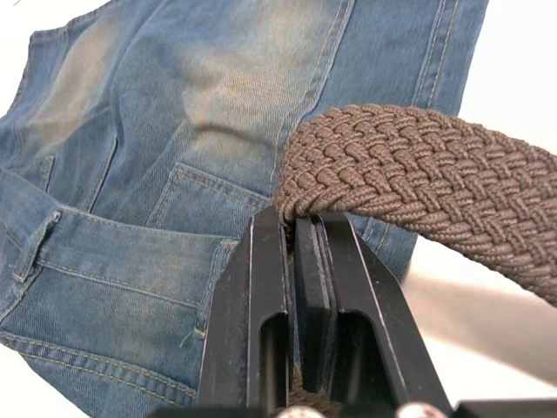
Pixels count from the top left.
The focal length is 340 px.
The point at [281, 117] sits 22 centimeters from the camera.
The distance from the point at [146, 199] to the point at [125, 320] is 8 centimeters.
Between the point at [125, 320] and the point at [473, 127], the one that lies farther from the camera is the point at [125, 320].
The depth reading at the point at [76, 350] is 21 centimeters.
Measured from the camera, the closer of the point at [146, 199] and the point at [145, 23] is the point at [146, 199].
